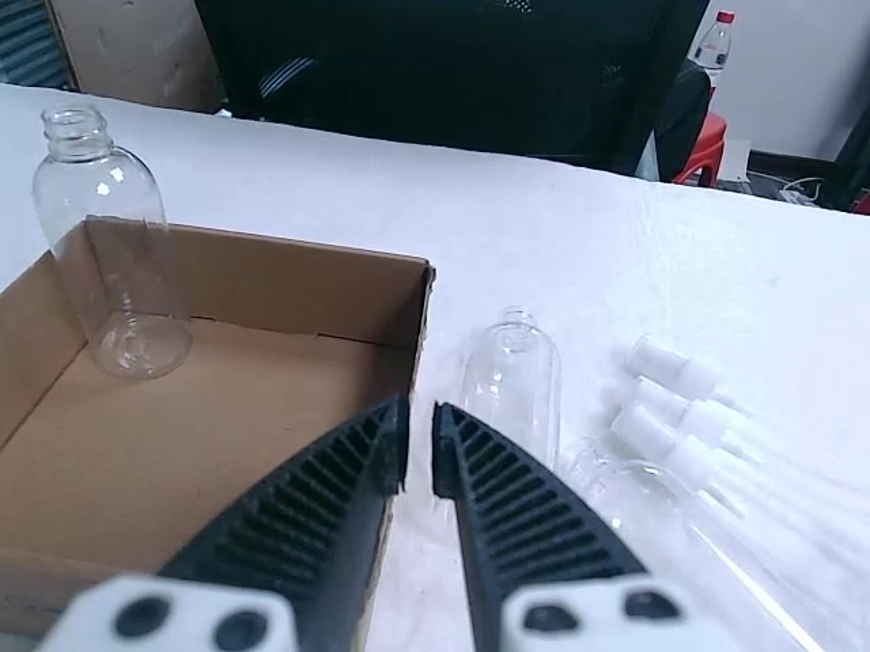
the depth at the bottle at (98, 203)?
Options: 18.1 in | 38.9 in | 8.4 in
8.4 in

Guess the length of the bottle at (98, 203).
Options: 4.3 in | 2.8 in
4.3 in

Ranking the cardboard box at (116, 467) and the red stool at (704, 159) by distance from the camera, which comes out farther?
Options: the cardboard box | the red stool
the red stool

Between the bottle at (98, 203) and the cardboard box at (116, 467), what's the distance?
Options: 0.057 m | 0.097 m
0.097 m

